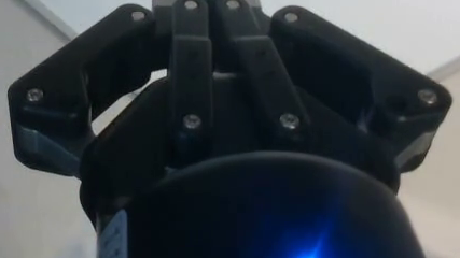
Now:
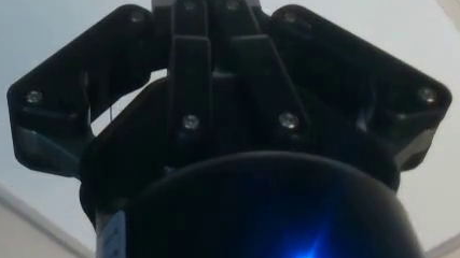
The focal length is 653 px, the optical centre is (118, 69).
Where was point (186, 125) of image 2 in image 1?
moved
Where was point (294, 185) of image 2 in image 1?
on the gripper
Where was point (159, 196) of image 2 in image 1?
on the gripper
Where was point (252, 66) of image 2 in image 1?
moved
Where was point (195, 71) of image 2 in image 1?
moved
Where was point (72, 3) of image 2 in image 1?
out of view
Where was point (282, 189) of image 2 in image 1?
on the gripper
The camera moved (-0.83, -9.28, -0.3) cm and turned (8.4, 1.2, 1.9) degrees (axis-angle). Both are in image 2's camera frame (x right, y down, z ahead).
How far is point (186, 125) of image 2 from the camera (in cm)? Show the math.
Same point in image 1: it moved, so can't triangulate
Depth ≈ 13.1 cm
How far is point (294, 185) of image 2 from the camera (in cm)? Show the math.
Same point in image 1: it moves with the camera, so can't triangulate
Depth ≈ 11.4 cm
